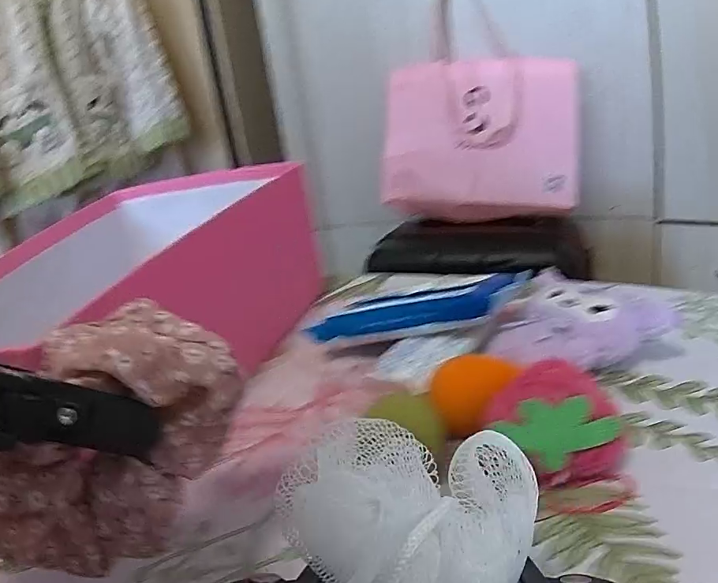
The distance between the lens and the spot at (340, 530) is 11.1 cm.
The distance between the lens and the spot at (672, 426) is 26.0 cm.
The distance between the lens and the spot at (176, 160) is 130.4 cm.
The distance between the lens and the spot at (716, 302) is 37.8 cm.
